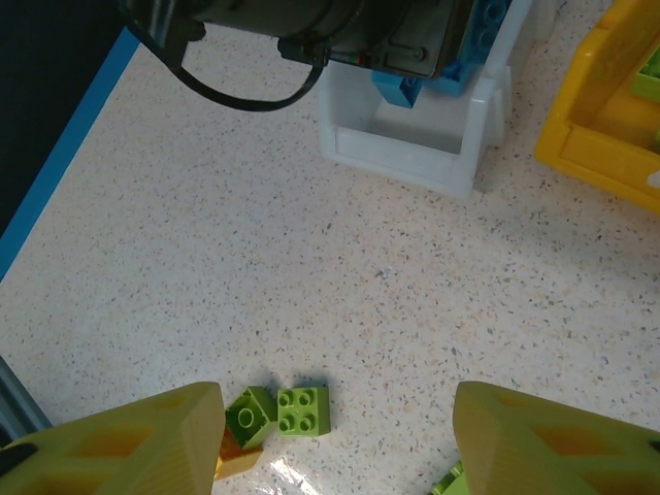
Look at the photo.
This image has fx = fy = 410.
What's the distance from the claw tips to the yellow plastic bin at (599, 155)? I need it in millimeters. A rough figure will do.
217

